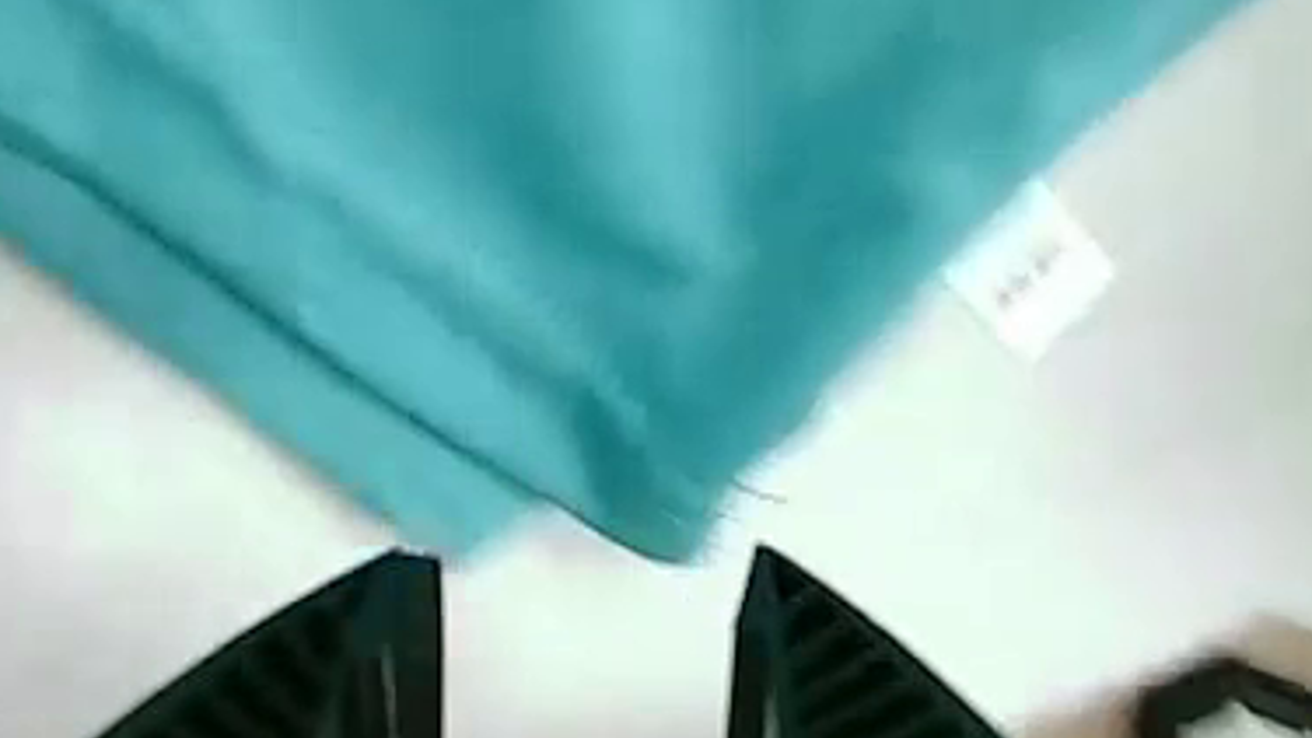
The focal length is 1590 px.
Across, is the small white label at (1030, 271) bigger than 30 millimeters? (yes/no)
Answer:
no
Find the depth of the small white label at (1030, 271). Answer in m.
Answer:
0.190
